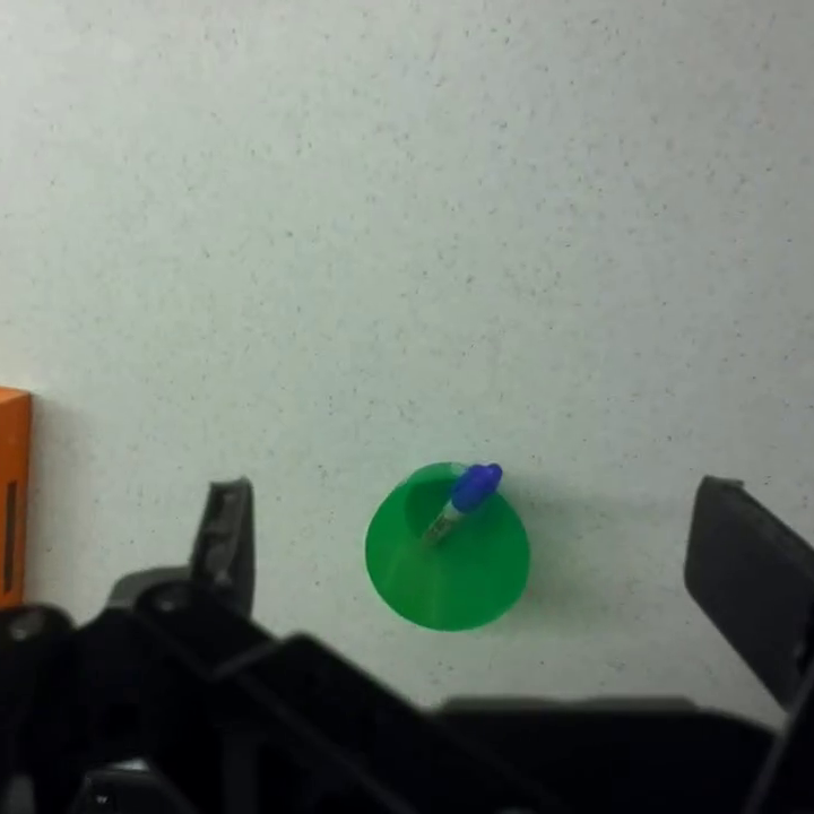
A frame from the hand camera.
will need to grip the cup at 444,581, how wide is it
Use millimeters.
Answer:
78 mm
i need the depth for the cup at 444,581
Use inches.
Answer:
15.5 in
